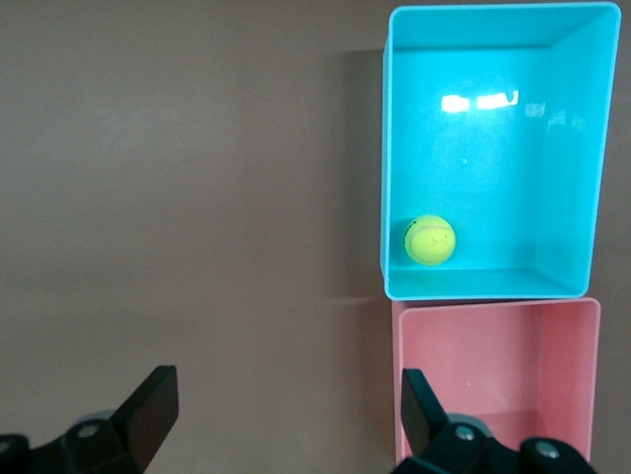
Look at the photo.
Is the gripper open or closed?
The gripper is open.
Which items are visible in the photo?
The photo shows a blue bin, a yellow-green tennis ball, a pink bin, and two black gripper fingers on a plain greyish-brown surface.
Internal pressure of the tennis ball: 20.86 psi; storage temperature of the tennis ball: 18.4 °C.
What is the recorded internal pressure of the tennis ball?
The recorded internal pressure of the tennis ball is 20.86 psi.
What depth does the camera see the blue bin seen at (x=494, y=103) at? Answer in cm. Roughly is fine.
50 centimeters
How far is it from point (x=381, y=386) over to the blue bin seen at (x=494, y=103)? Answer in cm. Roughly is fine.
43 centimeters
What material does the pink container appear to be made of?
The pink container appears to be made of plastic.
